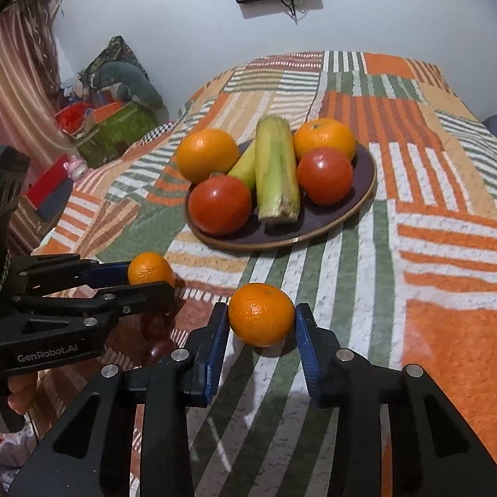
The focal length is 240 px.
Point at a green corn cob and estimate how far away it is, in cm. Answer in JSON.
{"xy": [276, 172], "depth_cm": 17.1}
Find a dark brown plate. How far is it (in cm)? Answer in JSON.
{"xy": [362, 191], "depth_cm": 16.8}
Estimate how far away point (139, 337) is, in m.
0.15
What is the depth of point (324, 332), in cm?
9.2
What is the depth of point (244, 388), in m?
0.11
